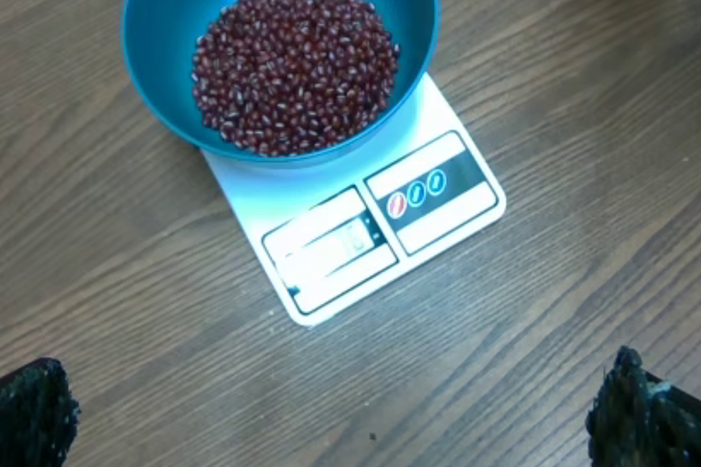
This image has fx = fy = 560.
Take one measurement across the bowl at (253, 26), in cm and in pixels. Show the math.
Actual span: about 16.5 cm
Edge pixels: (123, 26), (438, 26)
Span in the image = 438 - 123 = 315 px
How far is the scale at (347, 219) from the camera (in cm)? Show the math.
Actual span: about 15.1 cm
Edge pixels: (251, 243), (464, 129)
Span in the image = sqrt((464 - 251)^2 + (243 - 129)^2) = 242 px
Distance = focal length * actual span / span in the image = 560 * 15.1 / 242 = 34.9 cm
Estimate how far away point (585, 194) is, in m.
0.357
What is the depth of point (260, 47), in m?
0.337
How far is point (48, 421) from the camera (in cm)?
8.9
